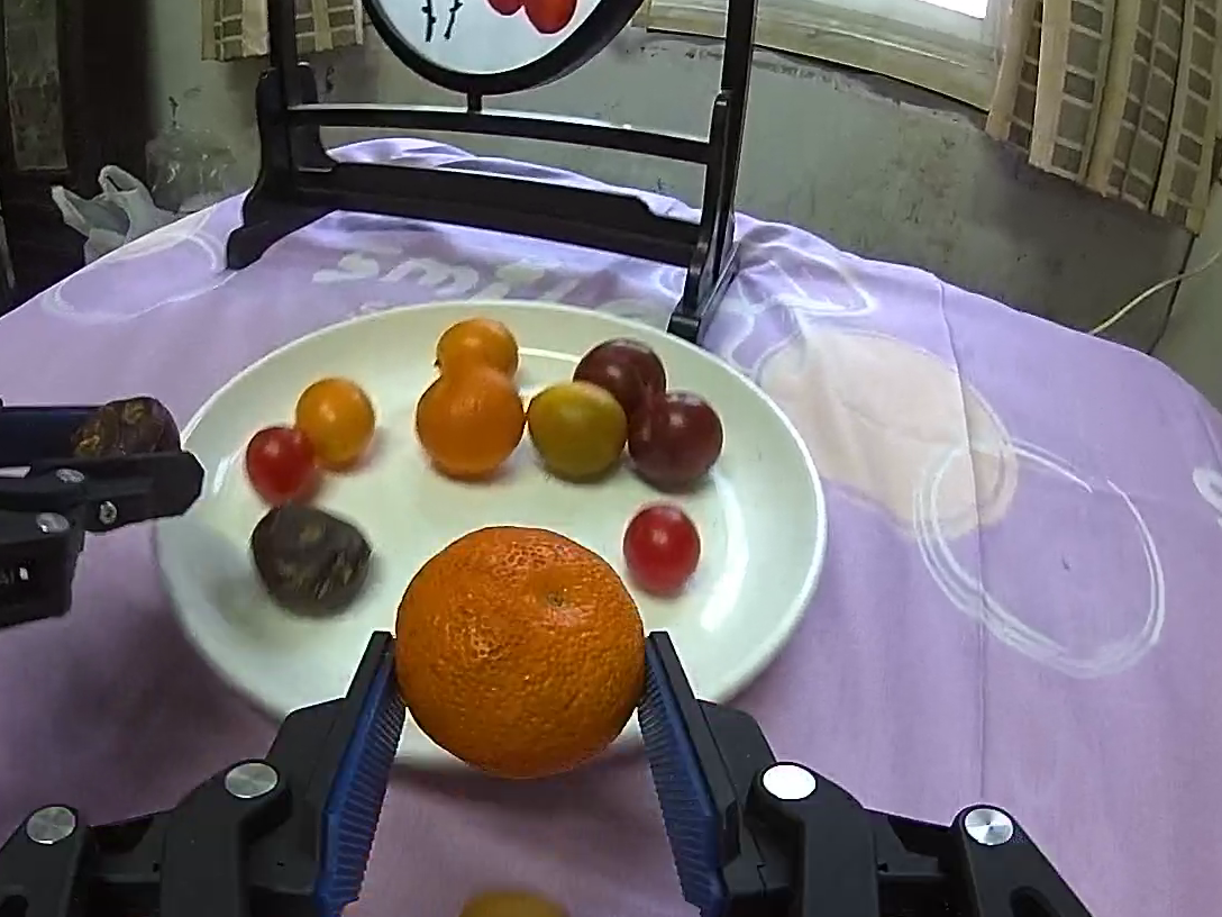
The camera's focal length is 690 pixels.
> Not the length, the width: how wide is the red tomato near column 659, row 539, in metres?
The red tomato near column 659, row 539: about 0.026 m.
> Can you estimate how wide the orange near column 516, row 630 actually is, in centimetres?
roughly 4.1 cm
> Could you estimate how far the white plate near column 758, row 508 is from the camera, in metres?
It's 0.264 m away.
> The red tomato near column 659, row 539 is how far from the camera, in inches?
That's 9.1 in.
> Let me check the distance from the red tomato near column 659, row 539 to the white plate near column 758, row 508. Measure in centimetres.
Somewhere around 5.9 cm.
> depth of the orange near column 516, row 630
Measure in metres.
Around 0.106 m.
